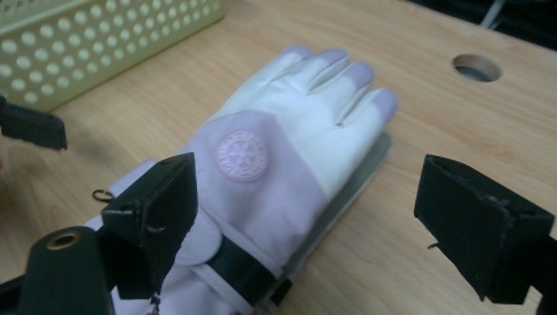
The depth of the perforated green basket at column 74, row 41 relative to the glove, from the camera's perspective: farther.
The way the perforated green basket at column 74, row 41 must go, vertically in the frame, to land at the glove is down.
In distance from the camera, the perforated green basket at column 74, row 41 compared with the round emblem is farther.
